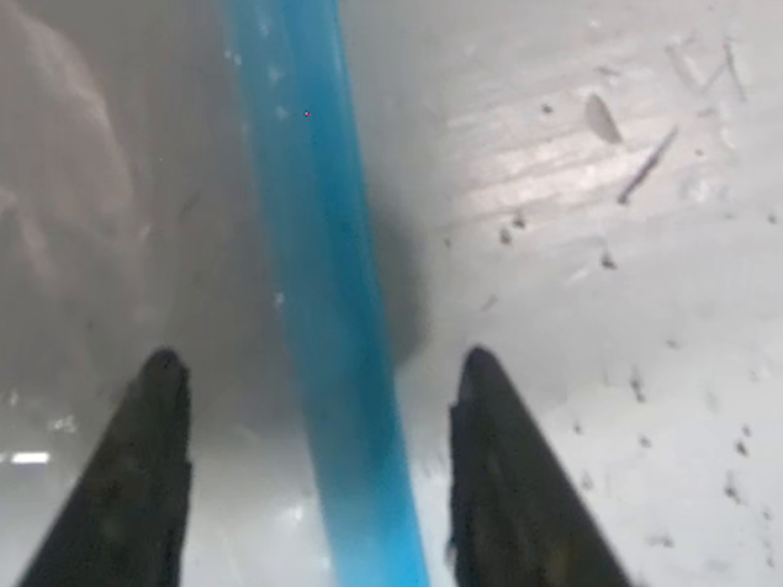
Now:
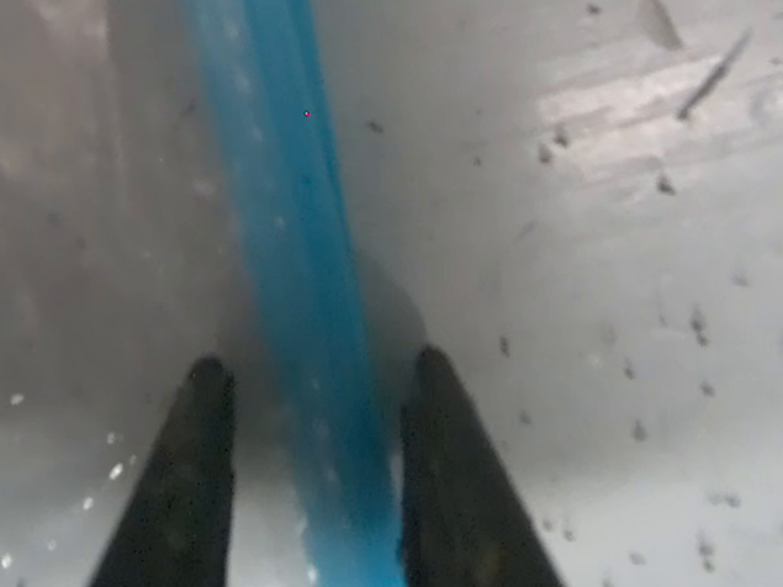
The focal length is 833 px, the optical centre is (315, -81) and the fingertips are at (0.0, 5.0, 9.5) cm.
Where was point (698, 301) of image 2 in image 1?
[636, 363]
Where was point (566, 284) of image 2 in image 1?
[523, 350]
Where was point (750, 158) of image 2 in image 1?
[678, 236]
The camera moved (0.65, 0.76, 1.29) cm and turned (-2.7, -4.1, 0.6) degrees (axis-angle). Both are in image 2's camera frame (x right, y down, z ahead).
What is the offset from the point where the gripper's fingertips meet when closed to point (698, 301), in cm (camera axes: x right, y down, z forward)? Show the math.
Same point in image 1: (636, 363)
Lens distortion: small, but non-square pixels can throw off triangulation
Depth by eye ≈ 9.4 cm
Right of the camera ≈ 4.3 cm
Down from the camera ≈ 4.0 cm
From the fingertips = (right, down, depth) − fingertips = (4.3, 4.0, 9.4) − (0.0, 5.0, 9.5) = (4.3, -1.0, -0.1) cm
Would the fingertips close on that exact spot? maybe
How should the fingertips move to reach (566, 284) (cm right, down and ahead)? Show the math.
Same point in image 1: (523, 350)
Lens distortion: small, but non-square pixels can throw off triangulation
Depth by eye ≈ 9.4 cm
Right of the camera ≈ 2.8 cm
Down from the camera ≈ 3.9 cm
From the fingertips = (right, down, depth) − fingertips = (2.8, 3.9, 9.4) − (0.0, 5.0, 9.5) = (2.8, -1.1, -0.1) cm
Would the fingertips close on that exact spot? maybe
